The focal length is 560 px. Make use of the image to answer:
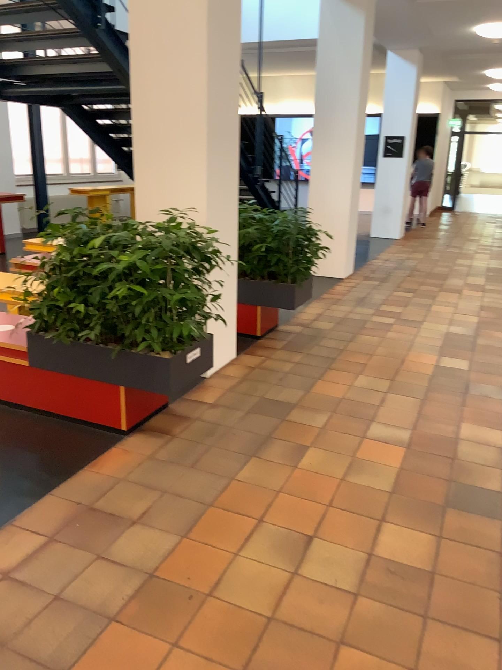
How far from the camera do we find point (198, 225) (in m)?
3.61

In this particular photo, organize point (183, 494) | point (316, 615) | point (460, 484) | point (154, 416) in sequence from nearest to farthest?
1. point (316, 615)
2. point (183, 494)
3. point (460, 484)
4. point (154, 416)

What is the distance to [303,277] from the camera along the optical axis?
15.9ft

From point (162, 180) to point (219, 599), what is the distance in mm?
2699

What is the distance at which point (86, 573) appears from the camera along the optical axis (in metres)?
2.16

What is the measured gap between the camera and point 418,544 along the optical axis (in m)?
2.39

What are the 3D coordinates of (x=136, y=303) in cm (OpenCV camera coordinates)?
(-61, -13, 300)

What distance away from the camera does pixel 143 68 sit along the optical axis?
12.0 feet

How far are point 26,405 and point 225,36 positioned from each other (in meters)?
2.72

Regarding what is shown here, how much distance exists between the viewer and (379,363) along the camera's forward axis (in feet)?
14.5

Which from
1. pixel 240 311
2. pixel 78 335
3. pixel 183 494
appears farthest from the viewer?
pixel 240 311

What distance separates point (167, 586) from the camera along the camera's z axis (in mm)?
2113

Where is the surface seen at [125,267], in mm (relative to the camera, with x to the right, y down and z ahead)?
(-693, -337, 3102)

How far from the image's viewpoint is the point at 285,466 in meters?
2.96

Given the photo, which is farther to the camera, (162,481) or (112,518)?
(162,481)

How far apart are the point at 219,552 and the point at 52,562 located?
2.18 ft

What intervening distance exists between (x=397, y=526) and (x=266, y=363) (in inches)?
79.4

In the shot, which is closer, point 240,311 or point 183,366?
point 183,366

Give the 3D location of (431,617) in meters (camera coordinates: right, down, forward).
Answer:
(0.65, 1.04, 2.01)

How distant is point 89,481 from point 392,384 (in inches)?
89.4

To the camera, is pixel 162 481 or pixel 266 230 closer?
pixel 162 481

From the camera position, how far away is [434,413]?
3.63 meters

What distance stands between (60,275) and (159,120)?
1.30m
